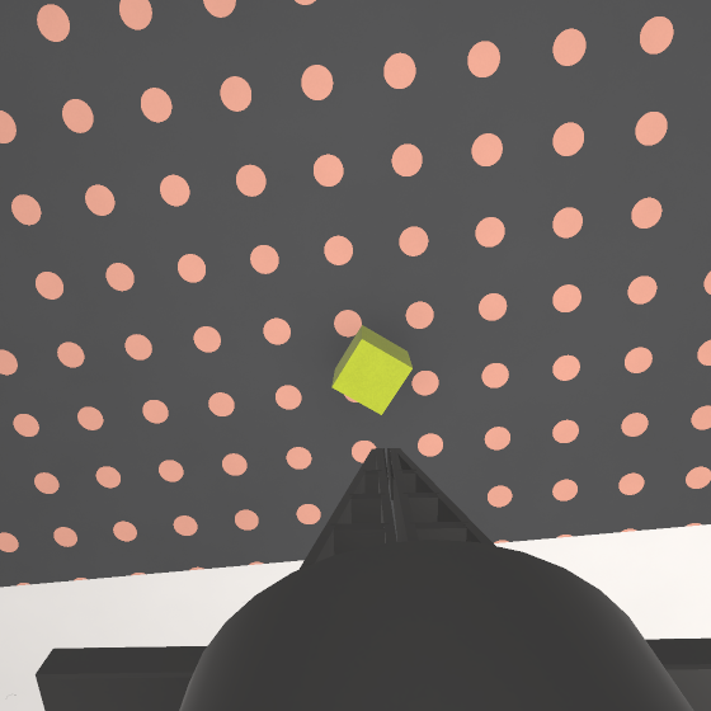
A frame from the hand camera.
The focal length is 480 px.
the cube located at (x=372, y=370) depth estimate:
20 cm
pixel (x=123, y=69) distance along gripper axis:
6 cm
required lateral move for pixel (x=579, y=500):
Right
fingers to pixel (x=33, y=42) forward along the tool axis:
6 cm
